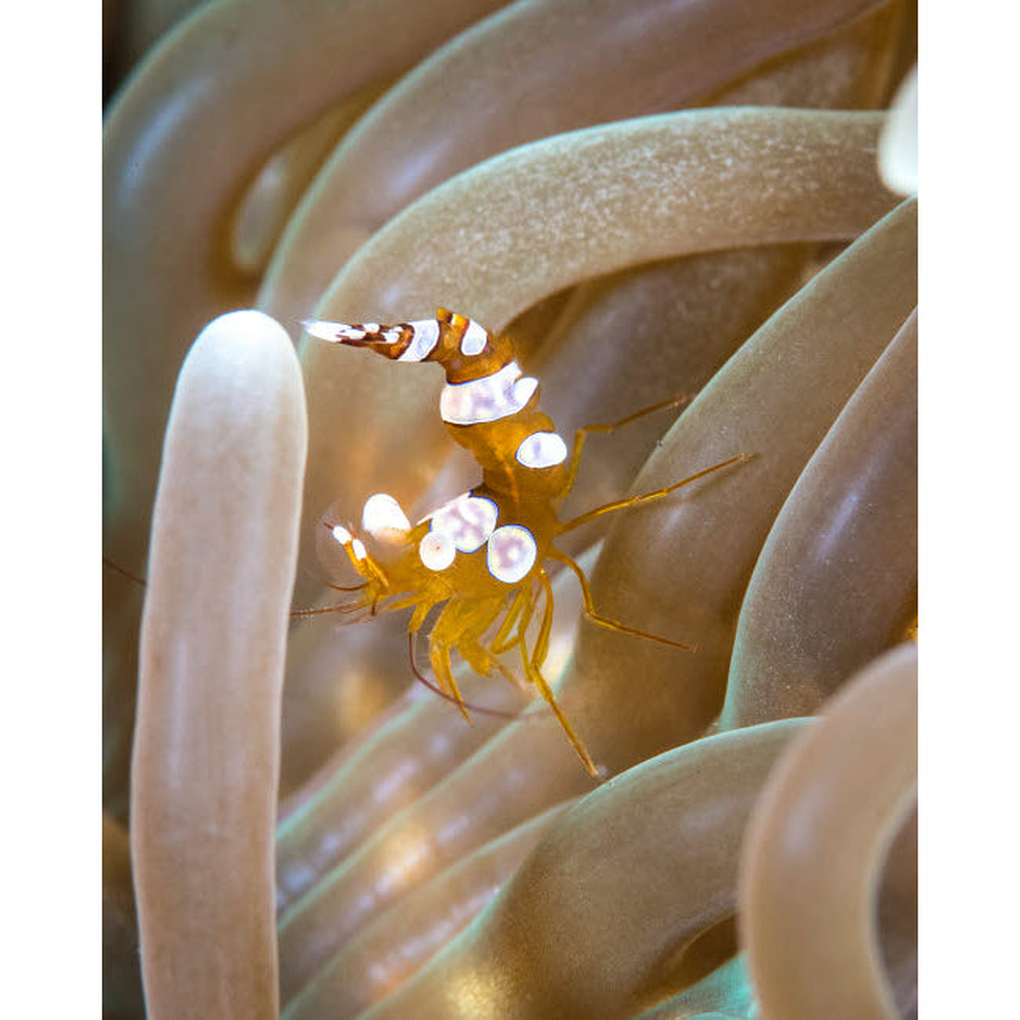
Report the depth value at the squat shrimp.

Approx. 66 millimeters

